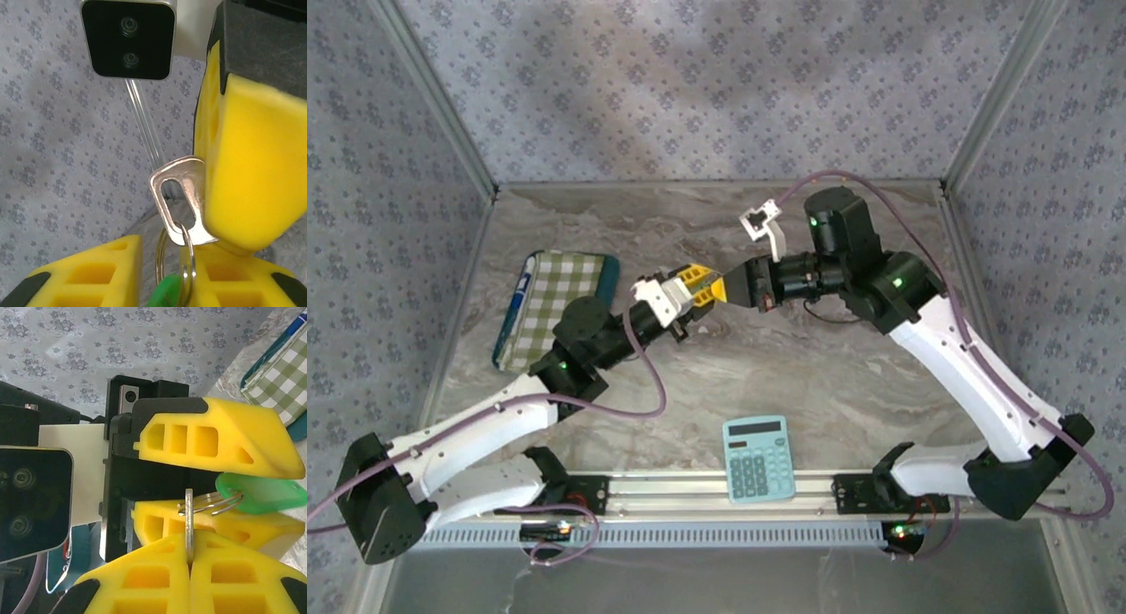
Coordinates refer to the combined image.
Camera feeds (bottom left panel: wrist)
In the wrist camera image, the vertical offset of the green tag seen at x=268, y=496 from the gripper's pointing line is 6mm up.
Centering the tool tip on the green tag seen at x=268, y=496 calls for a sideways translation of 30mm right.
Counting only the direction the gripper points, the green tag seen at x=268, y=496 is ahead of the jaw tips by 18mm.
